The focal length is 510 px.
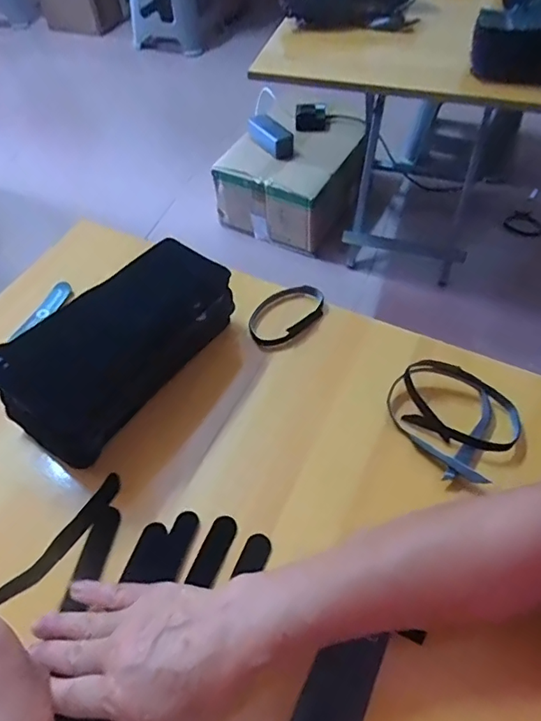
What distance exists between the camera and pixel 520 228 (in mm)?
1371

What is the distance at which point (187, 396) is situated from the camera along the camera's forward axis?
47.2 cm

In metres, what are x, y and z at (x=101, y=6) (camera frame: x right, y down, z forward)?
(-0.711, -1.489, 2.135)

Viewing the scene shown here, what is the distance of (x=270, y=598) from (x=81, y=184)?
2253 mm

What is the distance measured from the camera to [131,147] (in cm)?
211.8

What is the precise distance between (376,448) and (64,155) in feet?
7.588

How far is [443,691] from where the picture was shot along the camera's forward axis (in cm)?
31.9

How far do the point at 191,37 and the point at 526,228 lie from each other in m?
1.617

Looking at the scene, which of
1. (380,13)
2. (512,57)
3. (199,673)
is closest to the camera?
(199,673)

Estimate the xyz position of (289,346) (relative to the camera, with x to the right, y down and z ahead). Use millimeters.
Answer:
(19, -13, 496)

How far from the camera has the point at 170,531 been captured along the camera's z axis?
0.388 m

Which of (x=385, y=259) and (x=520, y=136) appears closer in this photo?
(x=385, y=259)

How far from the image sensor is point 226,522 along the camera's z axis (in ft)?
1.288

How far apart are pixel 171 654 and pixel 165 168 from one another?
1909mm

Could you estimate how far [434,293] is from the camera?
121.0 centimetres

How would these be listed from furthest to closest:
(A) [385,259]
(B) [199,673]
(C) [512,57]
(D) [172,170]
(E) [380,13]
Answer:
(D) [172,170] → (A) [385,259] → (E) [380,13] → (C) [512,57] → (B) [199,673]

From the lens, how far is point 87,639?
0.324 metres

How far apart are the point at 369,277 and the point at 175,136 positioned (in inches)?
45.78

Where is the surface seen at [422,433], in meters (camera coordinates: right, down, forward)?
(0.128, 0.062, 0.430)

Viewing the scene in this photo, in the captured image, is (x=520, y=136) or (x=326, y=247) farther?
(x=520, y=136)

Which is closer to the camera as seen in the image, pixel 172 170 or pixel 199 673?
pixel 199 673

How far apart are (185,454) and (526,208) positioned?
1292 mm

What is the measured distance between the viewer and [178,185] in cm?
180.0
